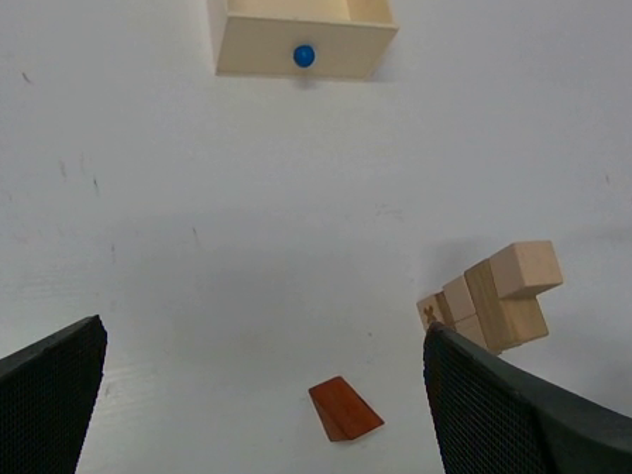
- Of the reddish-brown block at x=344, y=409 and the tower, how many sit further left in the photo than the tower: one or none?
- one
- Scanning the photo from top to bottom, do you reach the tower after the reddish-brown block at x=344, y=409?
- no
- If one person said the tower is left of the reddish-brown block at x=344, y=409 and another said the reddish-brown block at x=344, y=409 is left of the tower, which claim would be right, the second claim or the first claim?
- the second claim
